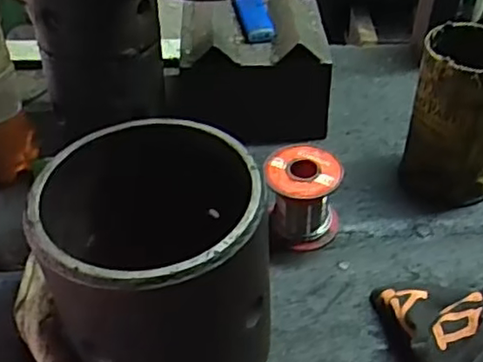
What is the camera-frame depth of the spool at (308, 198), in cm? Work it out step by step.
Edge pixels: (304, 144), (304, 251)
Actual span across the view ≈ 7.5 cm
Span in the image = 251 − 144 = 107 px
Focal length ≈ 640 px
Depth = focal length × actual span ÷ span in the image = 640 × 7.5 ÷ 107 = 44.9 cm
